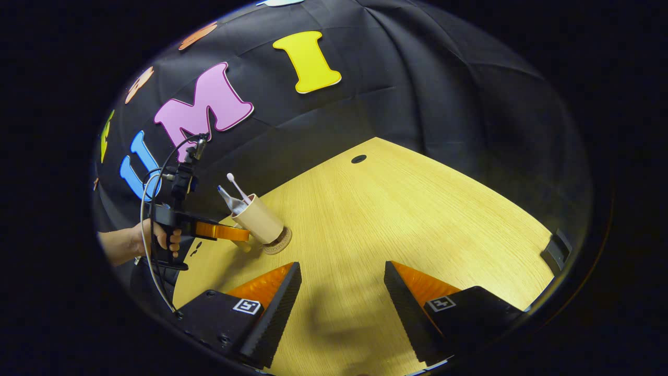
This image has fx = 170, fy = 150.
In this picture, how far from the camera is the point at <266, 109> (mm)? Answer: 467 millimeters
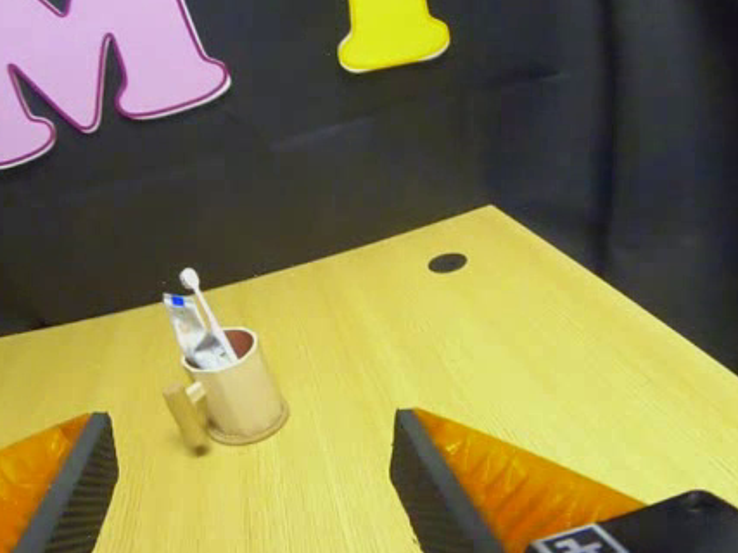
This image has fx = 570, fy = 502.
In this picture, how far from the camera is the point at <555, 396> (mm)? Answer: 504 millimeters
